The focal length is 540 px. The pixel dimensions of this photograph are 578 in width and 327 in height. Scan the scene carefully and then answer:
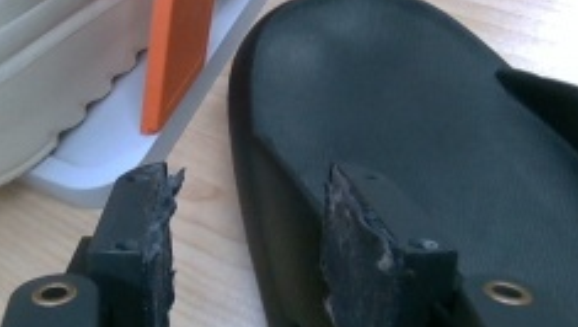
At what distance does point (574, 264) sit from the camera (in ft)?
0.422

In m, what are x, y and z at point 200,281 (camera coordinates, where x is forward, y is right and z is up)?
(0.166, -0.028, -0.037)

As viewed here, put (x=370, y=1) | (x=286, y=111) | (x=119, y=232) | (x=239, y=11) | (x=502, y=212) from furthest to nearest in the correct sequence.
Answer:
(x=239, y=11) > (x=370, y=1) > (x=286, y=111) > (x=502, y=212) > (x=119, y=232)

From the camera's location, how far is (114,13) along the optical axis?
185 mm

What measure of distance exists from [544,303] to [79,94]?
0.159 m

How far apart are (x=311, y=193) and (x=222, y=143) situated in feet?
0.216

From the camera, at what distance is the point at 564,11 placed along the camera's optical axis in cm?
22.9

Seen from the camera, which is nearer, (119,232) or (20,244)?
(119,232)

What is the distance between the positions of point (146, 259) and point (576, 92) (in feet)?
0.450

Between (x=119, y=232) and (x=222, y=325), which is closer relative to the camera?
(x=119, y=232)

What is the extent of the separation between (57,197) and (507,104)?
6.00 inches

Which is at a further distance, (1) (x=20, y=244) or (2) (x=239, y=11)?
(2) (x=239, y=11)

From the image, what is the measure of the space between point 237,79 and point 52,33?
0.063 meters

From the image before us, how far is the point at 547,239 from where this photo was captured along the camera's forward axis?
0.136 meters

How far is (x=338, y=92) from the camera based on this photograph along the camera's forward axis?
0.179 meters

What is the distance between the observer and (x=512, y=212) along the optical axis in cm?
14.5

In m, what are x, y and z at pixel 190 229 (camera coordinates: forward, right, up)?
(0.177, -0.033, -0.022)

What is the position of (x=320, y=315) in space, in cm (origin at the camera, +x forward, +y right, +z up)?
(11.7, 0.6, -3.3)

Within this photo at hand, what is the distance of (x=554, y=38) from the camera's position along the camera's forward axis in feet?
0.722

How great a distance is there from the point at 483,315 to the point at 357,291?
0.077 feet

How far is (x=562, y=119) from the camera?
16.7 centimetres

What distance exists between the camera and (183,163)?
0.194 metres

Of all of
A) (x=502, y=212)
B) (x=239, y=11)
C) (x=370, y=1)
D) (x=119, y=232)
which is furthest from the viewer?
(x=239, y=11)
